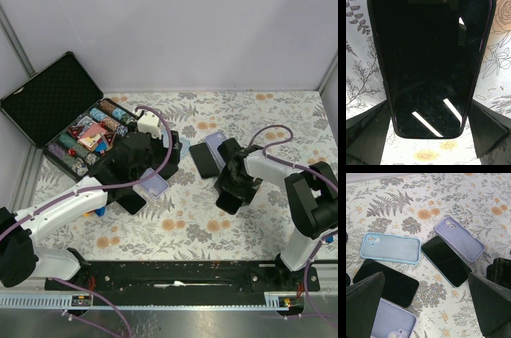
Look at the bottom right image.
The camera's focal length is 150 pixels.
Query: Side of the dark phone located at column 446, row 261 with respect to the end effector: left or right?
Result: right
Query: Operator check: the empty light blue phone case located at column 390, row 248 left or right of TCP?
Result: left
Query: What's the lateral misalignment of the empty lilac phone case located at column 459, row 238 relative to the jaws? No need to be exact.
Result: 10 cm to the right
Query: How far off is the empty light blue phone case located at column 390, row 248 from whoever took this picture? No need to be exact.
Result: 39 cm
